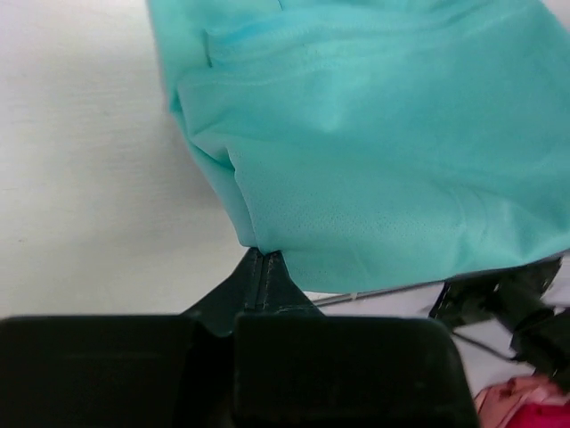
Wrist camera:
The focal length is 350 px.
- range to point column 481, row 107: 26.2 centimetres
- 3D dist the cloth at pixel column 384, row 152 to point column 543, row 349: 33.8 centimetres
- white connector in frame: No
